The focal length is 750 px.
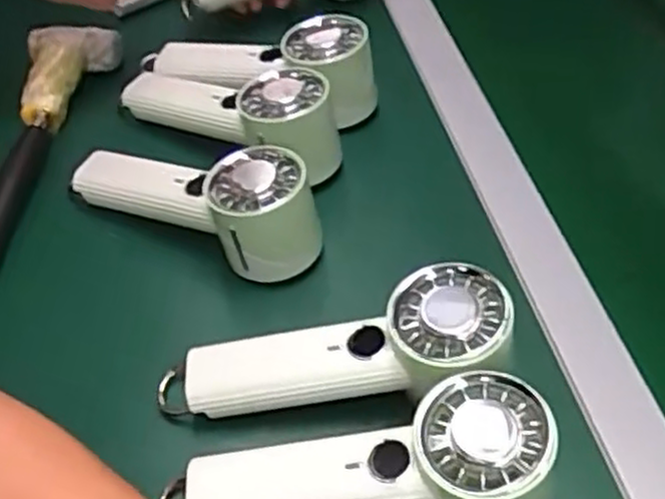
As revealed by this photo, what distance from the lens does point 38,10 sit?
0.67 metres

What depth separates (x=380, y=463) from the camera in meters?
0.35

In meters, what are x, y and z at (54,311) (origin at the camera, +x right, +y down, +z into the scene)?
(-0.200, 0.044, 0.538)

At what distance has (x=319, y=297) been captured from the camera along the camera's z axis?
491 millimetres

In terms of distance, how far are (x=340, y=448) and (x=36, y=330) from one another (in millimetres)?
278

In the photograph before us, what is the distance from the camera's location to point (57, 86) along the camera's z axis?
578 mm

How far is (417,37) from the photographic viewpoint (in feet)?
2.22

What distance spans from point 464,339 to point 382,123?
0.26 m

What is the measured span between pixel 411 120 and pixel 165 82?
19.2cm

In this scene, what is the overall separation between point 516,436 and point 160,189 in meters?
0.27

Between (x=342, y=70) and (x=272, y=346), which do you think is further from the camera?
(x=342, y=70)

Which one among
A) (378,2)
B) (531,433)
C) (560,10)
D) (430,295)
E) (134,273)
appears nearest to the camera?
(531,433)

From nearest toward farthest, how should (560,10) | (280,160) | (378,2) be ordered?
(280,160), (378,2), (560,10)

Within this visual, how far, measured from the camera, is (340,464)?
36.1 centimetres

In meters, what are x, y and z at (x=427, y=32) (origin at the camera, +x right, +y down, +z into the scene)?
(0.084, -0.192, 0.669)

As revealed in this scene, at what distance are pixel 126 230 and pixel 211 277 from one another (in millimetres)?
76

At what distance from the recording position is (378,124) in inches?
23.12

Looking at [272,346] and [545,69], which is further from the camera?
[545,69]

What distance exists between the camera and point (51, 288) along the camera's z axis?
21.26 inches

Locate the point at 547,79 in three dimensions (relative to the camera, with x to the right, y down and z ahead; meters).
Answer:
(0.304, -0.241, 1.075)

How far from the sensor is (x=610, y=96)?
3.503ft

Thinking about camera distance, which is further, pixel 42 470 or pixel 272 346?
pixel 272 346

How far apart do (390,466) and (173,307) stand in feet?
0.70
